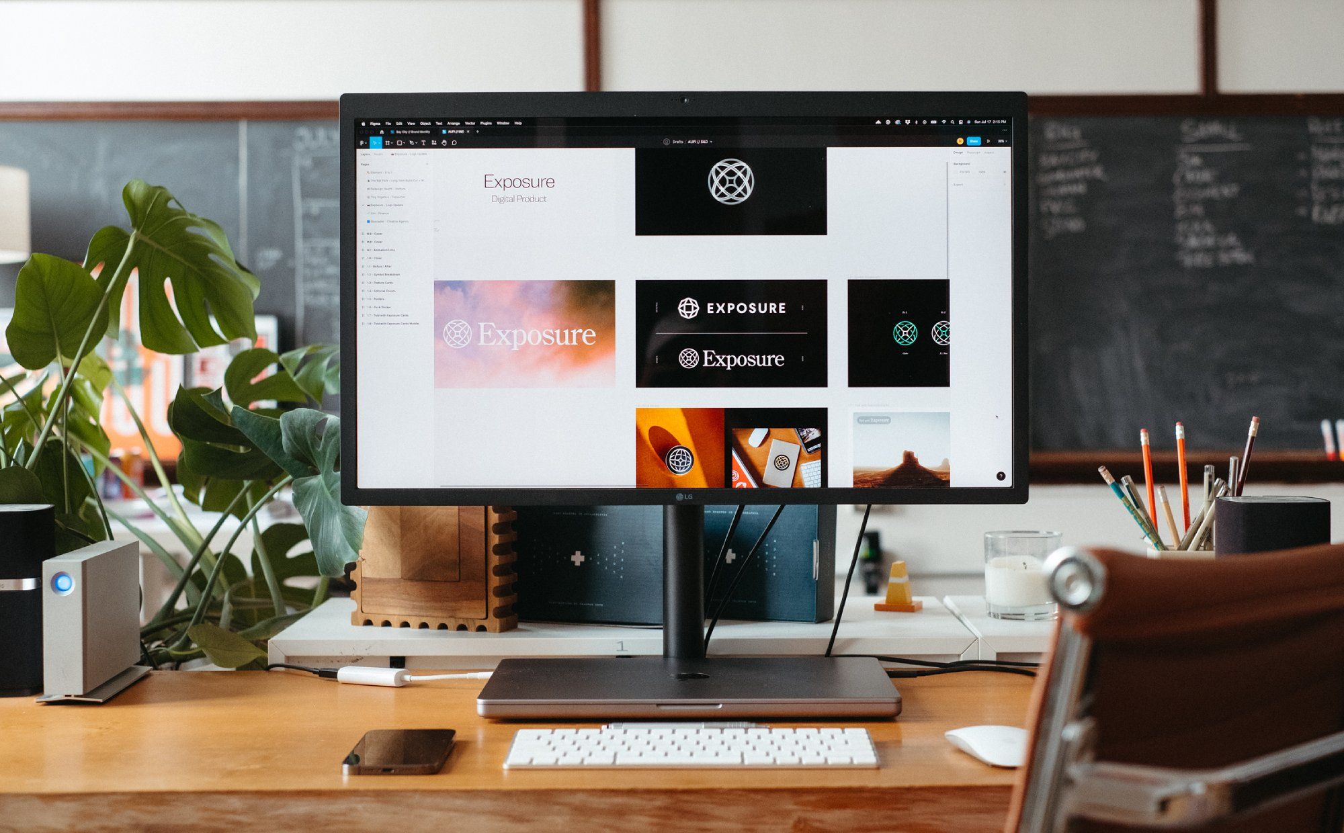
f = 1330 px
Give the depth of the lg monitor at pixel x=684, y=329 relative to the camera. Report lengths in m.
1.191 m

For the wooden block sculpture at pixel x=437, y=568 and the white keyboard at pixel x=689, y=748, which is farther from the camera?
the wooden block sculpture

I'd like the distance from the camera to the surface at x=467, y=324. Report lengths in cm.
119.3 cm

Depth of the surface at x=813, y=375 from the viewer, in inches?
46.8 in

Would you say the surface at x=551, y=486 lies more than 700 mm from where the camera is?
yes

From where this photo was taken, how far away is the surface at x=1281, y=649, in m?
0.825 m

